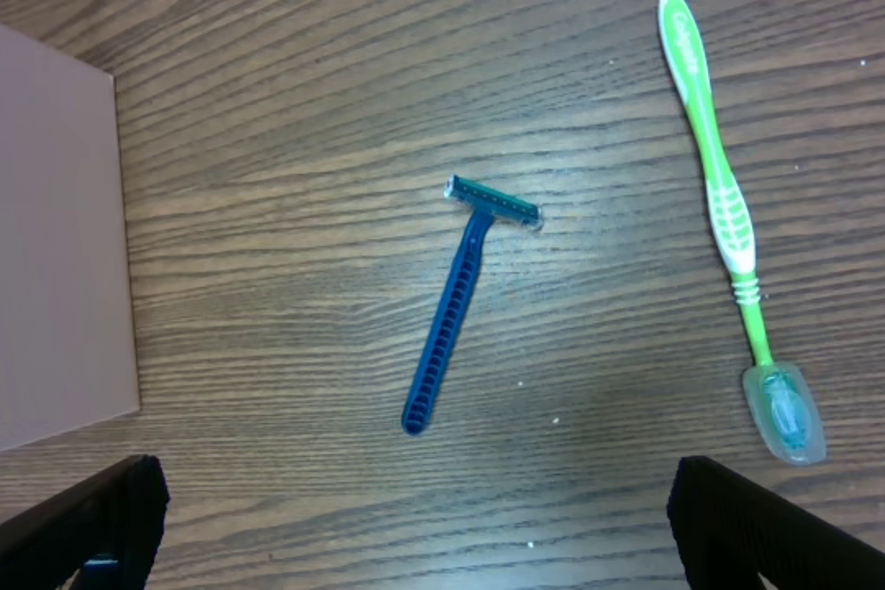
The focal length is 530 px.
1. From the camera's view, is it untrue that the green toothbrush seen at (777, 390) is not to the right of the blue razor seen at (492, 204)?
yes
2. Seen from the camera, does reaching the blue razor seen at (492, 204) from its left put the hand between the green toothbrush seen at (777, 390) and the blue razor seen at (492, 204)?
no
